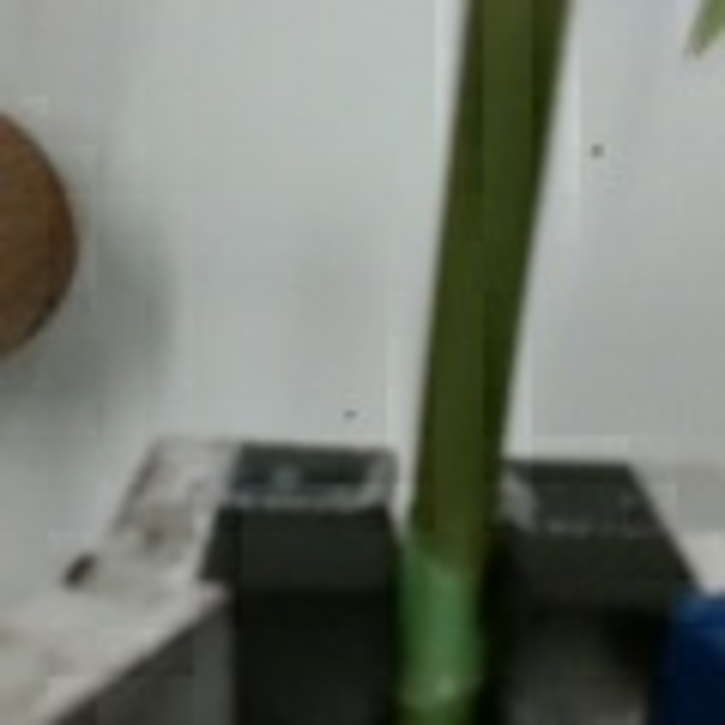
From the viewpoint of this photo, the spot at pixel column 685, row 323 is thirty-two centimetres away.
The photo places the spot at pixel column 371, row 105 at a depth of twenty-nine centimetres.
The photo places the spot at pixel column 703, row 202 at a depth of thirty centimetres.
Along the camera's viewing axis, the spot at pixel column 63, row 117 is thirty centimetres out.
